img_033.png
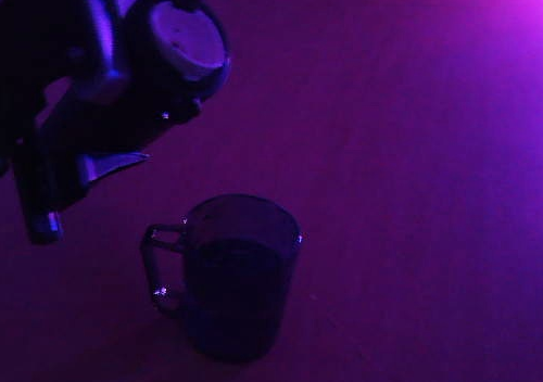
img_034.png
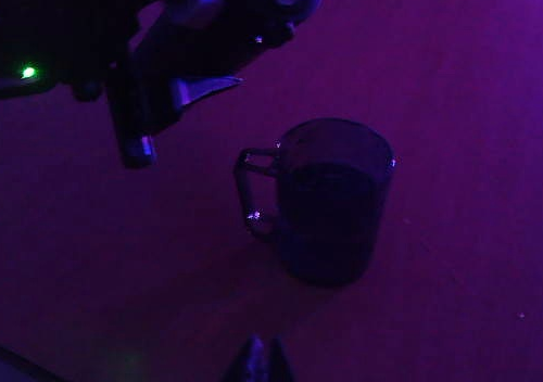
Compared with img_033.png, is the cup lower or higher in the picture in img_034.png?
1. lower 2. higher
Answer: 2. higher
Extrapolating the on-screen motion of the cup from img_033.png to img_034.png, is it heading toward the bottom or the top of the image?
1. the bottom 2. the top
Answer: 2. the top
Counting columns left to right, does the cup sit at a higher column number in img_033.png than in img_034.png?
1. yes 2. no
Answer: 2. no
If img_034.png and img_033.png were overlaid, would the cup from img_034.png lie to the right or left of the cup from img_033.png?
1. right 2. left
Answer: 1. right
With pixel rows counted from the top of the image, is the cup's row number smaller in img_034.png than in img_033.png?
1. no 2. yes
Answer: 2. yes
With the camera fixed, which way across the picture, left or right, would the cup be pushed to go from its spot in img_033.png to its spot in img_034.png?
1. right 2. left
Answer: 1. right
